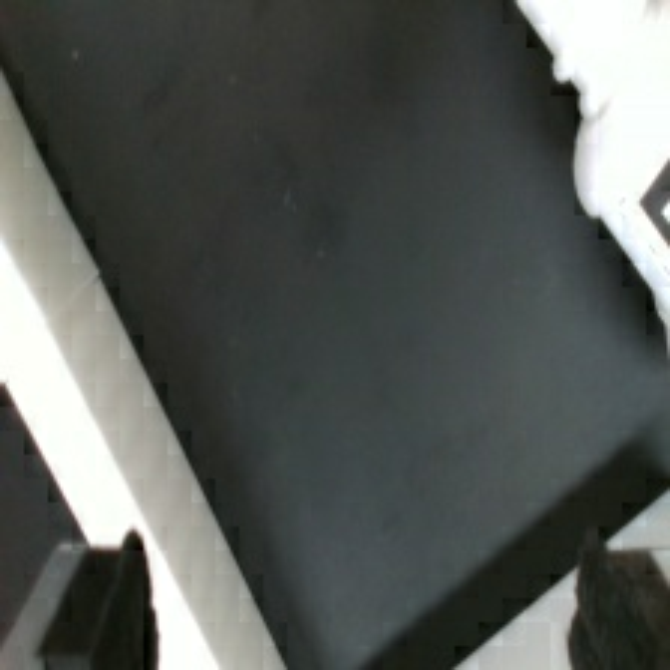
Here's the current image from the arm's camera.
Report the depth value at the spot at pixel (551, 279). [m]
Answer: It's roughly 0.162 meters from the lens.
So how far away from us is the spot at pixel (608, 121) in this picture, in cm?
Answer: The depth is 12.4 centimeters.
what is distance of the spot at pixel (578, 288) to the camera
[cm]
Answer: 16.2 centimeters.
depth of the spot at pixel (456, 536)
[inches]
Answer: Around 7.3 inches.
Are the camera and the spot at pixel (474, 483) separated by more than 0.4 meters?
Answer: no
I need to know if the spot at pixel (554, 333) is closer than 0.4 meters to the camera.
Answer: yes
